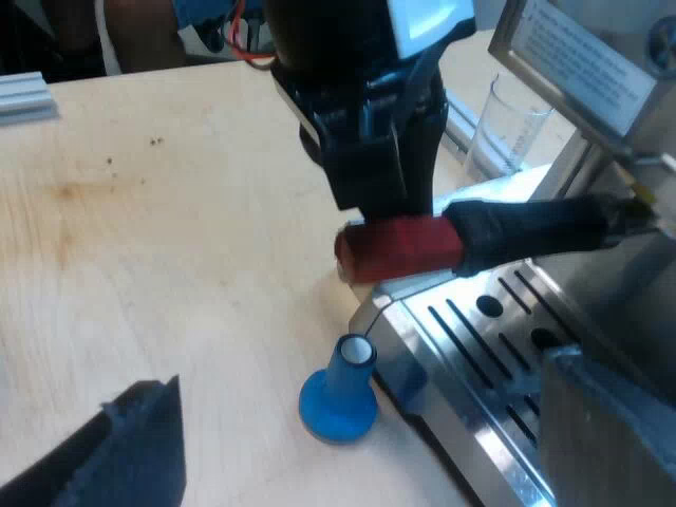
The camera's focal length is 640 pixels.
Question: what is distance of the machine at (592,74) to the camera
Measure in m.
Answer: That's 0.259 meters.

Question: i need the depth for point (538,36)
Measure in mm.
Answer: 276 millimeters or so.

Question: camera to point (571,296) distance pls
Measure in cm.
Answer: 44.5 centimeters or so.

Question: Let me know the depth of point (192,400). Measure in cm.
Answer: Its depth is about 40.6 centimeters.

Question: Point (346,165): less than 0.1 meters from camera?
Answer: no

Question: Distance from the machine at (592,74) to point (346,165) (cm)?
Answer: Around 13.0 centimeters, point to point.

